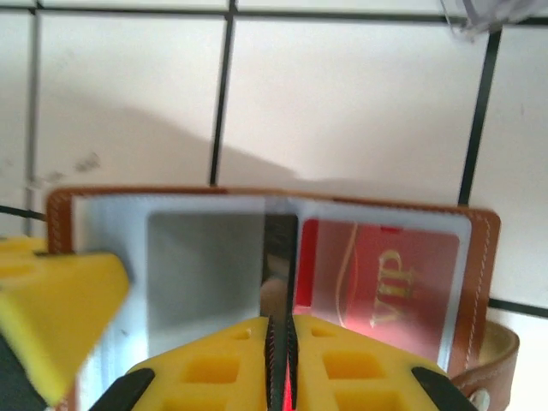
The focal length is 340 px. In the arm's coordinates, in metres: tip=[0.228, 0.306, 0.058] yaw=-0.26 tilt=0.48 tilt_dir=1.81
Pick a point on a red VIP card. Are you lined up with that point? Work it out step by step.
Red VIP card: pixel (378, 280)
Spot straight below the gripper: (303, 295)
Gap right in the picture ~ 0.026 m
Gap up in the picture ~ 0.006 m
Picture right, in the arm's axes = (cos(yaw), sin(yaw)) = (cos(-0.26), sin(-0.26)) = (0.966, -0.257)
Picture up, in the arm's axes = (-sin(yaw), cos(yaw)) = (0.257, 0.966)
Move = gap right * picture right + gap up * picture up = 0.026 * (0.966, -0.257) + 0.006 * (0.257, 0.966) = (0.027, -0.001) m
Goal = tip + move = (0.228, 0.306) + (0.027, -0.001) = (0.255, 0.305) m
Length of the move = sqrt(0.027**2 + (-0.001)**2) = 0.027 m
Lined up (within 0.02 m)? 0.027 >= 0.02, so no
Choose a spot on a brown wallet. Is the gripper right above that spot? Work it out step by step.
Brown wallet: pixel (484, 353)
Spot straight below the gripper: (303, 295)
Gap right in the picture ~ 0.063 m
Gap up in the picture ~ -0.020 m
Picture right, in the arm's axes = (cos(yaw), sin(yaw)) = (cos(-0.26), sin(-0.26)) = (0.966, -0.257)
Picture up, in the arm's axes = (-sin(yaw), cos(yaw)) = (0.257, 0.966)
Move = gap right * picture right + gap up * picture up = 0.063 * (0.966, -0.257) + (-0.020) * (0.257, 0.966) = (0.056, -0.036) m
Goal = tip + move = (0.228, 0.306) + (0.056, -0.036) = (0.284, 0.270) m
Length of the move = sqrt(0.056**2 + (-0.036)**2) = 0.067 m
Lined up (within 0.02 m)? 0.067 >= 0.02, so no
